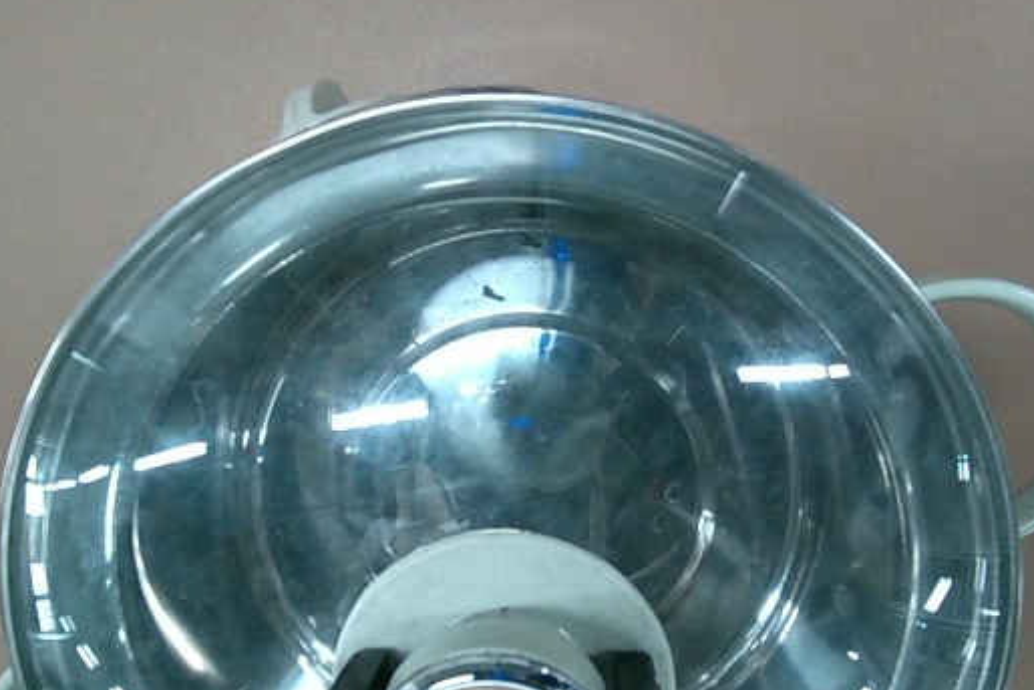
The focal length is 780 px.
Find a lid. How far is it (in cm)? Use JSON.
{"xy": [449, 314], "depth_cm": 21.2}
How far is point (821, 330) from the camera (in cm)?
19.5
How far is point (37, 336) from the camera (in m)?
0.32
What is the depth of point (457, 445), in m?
0.22
